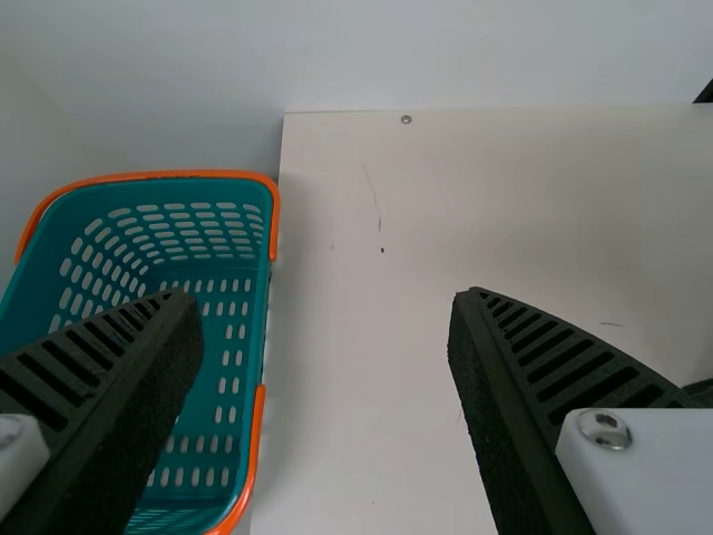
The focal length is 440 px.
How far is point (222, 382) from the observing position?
572 millimetres

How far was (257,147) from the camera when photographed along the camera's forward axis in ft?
2.23

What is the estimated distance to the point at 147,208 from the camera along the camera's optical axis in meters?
0.55

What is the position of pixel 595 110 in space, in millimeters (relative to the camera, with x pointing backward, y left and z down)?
(-602, -334, -209)

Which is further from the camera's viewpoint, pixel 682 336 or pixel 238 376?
pixel 238 376

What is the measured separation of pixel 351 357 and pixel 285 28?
386mm

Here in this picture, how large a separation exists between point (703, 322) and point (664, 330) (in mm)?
44

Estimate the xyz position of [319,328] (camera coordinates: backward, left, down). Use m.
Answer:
(-0.464, 0.040, 0.072)

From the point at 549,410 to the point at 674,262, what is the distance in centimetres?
52.3

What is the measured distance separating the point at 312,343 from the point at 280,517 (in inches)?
6.31

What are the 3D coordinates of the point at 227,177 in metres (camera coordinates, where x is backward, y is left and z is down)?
(-0.513, 0.152, -0.098)

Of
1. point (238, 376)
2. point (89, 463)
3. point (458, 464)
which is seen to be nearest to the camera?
point (89, 463)

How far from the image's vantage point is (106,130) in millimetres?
638

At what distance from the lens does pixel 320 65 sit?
0.55m

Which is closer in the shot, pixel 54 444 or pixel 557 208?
pixel 54 444

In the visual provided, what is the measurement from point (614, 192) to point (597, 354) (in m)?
0.54

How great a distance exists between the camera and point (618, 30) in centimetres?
51.5

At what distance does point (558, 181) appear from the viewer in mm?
547

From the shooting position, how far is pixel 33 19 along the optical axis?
0.49 m

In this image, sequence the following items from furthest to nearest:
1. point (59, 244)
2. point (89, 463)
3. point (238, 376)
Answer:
point (238, 376) > point (59, 244) > point (89, 463)

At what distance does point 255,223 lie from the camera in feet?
1.87

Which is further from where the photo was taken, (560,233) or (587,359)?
(560,233)

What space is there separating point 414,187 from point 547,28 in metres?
0.24
